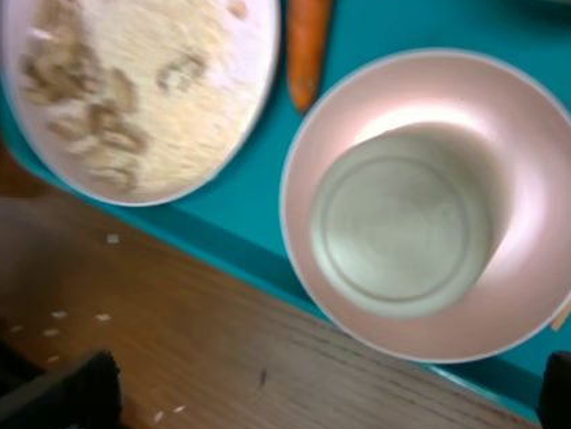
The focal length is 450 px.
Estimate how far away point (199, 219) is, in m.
0.261
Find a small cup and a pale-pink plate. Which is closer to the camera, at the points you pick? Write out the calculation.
Small cup: pixel (404, 211), depth ≈ 13.4 cm
Pale-pink plate: pixel (456, 88), depth ≈ 17.4 cm
Comparison: 13.4 < 17.4
Closer to the camera: small cup
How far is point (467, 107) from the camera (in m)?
0.176
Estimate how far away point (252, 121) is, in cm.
22.3
